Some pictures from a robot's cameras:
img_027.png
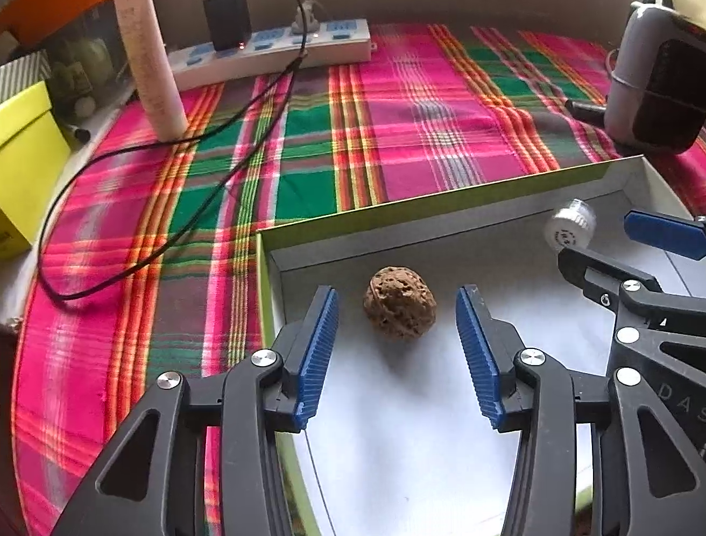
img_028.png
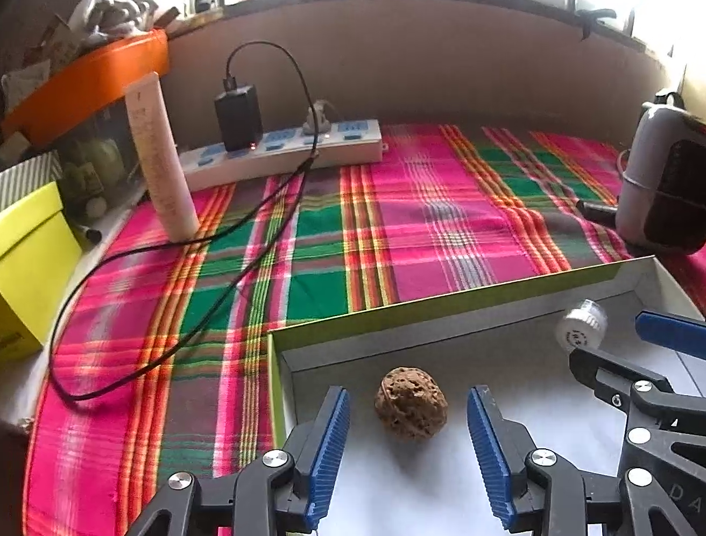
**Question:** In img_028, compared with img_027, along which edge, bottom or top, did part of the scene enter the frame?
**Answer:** top

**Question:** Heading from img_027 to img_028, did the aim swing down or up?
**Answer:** up

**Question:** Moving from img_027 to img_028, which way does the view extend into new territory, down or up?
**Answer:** up

